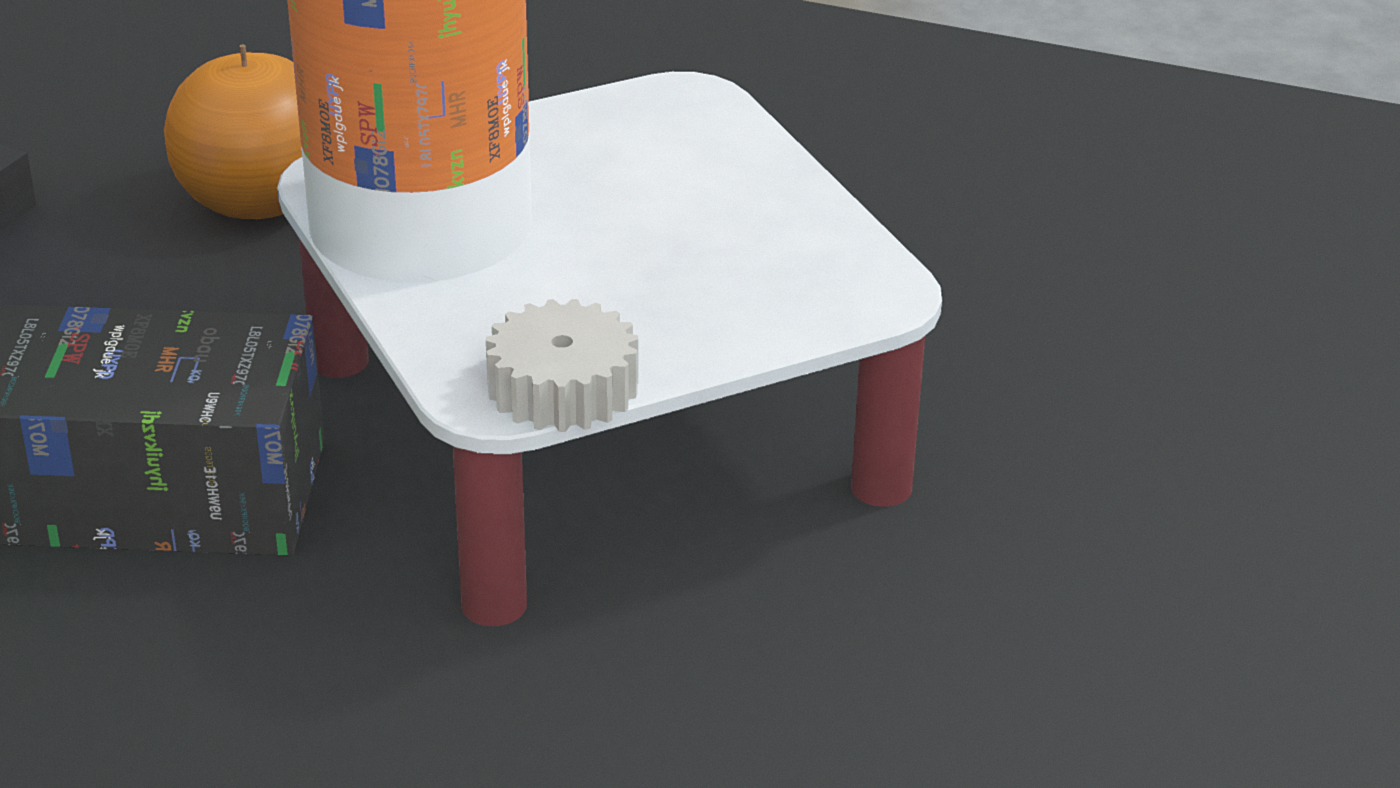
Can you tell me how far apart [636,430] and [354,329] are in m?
0.128

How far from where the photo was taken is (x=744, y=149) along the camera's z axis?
1013 millimetres

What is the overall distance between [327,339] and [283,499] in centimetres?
11.9

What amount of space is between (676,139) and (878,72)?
0.270 metres

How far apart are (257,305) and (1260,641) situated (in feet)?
1.509

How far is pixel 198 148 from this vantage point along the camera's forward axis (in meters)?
1.093

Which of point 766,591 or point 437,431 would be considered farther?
point 766,591

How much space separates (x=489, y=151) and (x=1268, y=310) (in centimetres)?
38.3

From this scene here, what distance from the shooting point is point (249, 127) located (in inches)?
42.84

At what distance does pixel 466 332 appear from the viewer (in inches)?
35.53

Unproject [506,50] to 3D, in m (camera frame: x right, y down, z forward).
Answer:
(-0.071, -0.127, 0.895)

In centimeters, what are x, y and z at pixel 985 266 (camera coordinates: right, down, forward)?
(13.1, -5.8, 111.5)

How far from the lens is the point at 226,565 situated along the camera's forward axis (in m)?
0.936

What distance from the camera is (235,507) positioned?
3.042ft

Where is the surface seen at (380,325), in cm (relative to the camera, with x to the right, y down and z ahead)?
(-11.9, -2.6, 90.5)

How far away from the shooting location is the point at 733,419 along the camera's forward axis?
1.017 m

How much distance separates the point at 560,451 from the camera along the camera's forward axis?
3.273ft

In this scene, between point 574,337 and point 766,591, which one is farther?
point 766,591

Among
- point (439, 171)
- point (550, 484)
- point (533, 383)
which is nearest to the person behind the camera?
point (533, 383)

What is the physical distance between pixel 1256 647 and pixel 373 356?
393 millimetres

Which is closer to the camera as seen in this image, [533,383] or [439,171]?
[533,383]

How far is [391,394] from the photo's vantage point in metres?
1.027

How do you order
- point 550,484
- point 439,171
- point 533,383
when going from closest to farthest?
point 533,383 < point 439,171 < point 550,484
